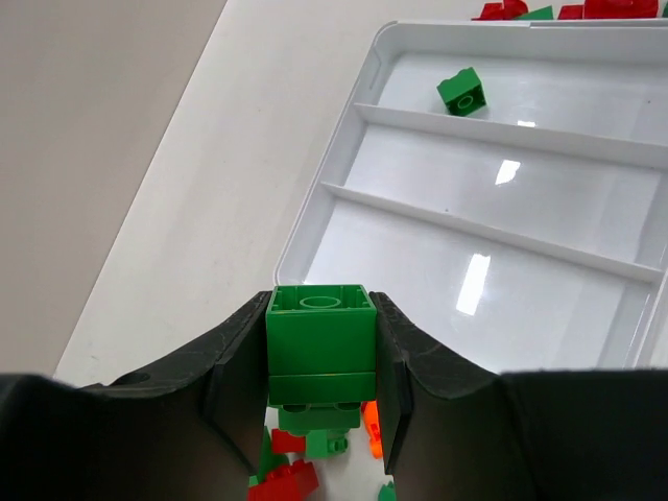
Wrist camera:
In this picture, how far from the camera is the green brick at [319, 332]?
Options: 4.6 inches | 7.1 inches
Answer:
4.6 inches
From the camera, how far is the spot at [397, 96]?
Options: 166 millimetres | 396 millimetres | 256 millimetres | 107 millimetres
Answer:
396 millimetres
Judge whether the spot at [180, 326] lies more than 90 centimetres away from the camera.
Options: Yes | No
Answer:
No
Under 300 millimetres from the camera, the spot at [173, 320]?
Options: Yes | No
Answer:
No
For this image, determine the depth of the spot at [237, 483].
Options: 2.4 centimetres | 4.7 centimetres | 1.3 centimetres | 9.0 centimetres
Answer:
9.0 centimetres
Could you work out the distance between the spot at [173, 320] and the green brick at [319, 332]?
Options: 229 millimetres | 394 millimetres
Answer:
394 millimetres
